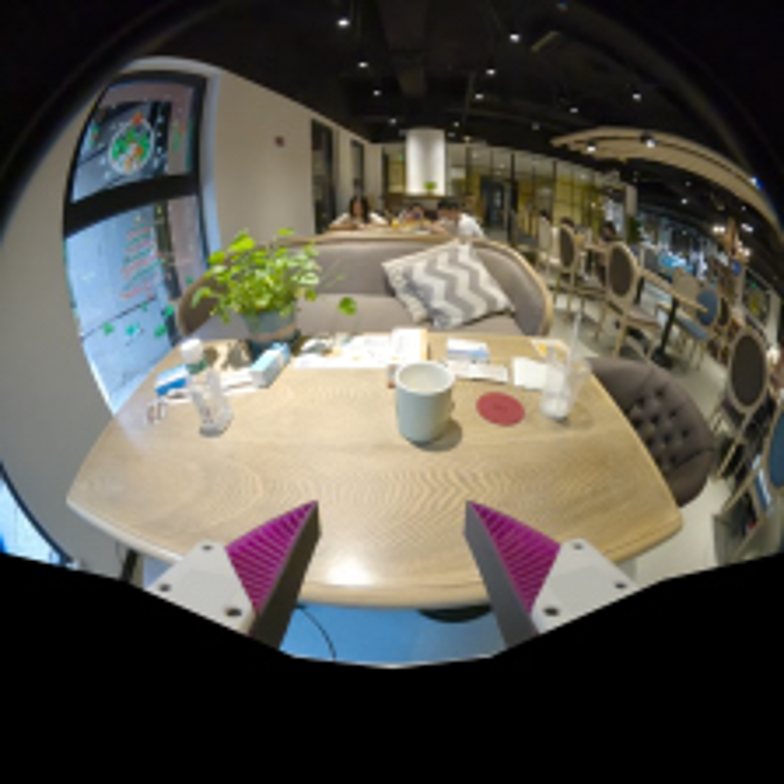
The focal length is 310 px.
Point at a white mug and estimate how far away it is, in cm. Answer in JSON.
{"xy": [421, 400], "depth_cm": 41.7}
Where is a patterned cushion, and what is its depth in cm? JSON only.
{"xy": [446, 285], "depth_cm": 130.3}
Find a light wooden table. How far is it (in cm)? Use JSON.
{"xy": [334, 474], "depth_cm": 41.4}
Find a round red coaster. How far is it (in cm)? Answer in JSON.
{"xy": [502, 411], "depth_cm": 52.2}
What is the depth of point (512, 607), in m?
0.07
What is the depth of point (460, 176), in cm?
486.3
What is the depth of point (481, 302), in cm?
131.3
